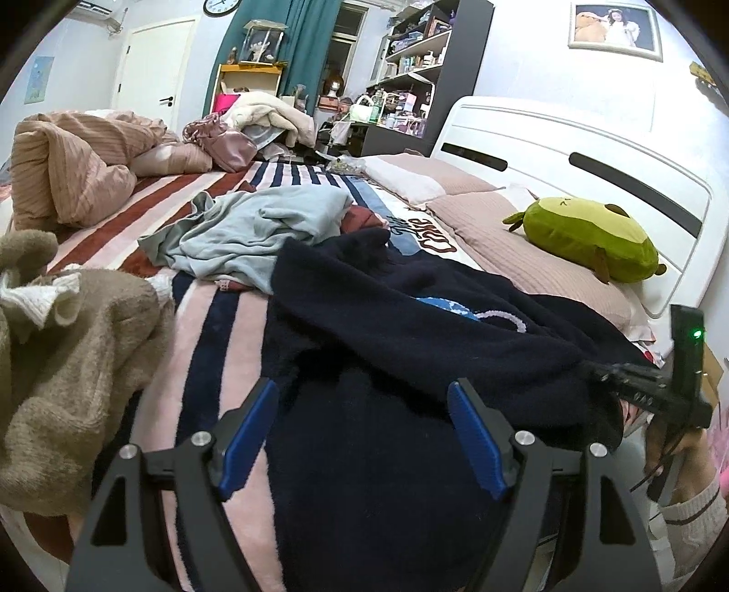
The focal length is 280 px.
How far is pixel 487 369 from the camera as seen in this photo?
0.716ft

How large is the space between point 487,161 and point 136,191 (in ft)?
4.44

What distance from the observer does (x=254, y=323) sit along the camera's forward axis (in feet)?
0.93

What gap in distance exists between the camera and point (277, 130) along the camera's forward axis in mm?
1485

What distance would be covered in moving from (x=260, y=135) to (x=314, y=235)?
1645 millimetres

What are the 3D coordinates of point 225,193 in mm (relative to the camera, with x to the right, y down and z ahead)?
(-384, -319, 661)

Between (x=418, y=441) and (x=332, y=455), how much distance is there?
0.07m

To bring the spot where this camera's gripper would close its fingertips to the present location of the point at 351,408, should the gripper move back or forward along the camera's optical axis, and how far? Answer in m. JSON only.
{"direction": "forward", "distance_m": 0.072}

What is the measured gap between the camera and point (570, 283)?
1.362ft

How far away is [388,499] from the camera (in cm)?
16.1

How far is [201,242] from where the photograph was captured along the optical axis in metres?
0.34

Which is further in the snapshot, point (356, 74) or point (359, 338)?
point (356, 74)

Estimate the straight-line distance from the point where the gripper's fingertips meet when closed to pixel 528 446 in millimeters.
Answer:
82

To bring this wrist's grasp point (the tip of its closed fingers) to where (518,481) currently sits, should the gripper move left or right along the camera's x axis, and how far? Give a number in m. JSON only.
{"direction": "right", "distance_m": 0.041}

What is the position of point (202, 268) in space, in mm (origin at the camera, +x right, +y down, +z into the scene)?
(-205, -50, 311)

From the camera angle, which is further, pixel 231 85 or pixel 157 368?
pixel 231 85

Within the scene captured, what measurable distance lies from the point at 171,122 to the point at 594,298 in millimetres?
3478

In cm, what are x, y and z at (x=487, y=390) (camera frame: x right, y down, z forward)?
(10.5, 7.0, 21.3)

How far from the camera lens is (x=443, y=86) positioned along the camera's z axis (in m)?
1.21

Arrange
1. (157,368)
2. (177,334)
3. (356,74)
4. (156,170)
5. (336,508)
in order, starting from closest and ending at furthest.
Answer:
(336,508) → (157,368) → (177,334) → (156,170) → (356,74)

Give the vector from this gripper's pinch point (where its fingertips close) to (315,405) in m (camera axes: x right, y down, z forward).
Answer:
(-0.038, 0.041, 0.077)

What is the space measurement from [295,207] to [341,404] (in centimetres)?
25.0

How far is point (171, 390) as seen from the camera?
7.26 inches

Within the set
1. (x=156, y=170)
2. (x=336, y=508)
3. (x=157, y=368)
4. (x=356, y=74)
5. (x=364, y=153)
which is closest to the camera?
(x=336, y=508)

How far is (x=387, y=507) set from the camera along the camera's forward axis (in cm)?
15.6

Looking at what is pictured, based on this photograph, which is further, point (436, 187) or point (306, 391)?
point (436, 187)

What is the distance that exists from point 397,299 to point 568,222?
0.51 meters
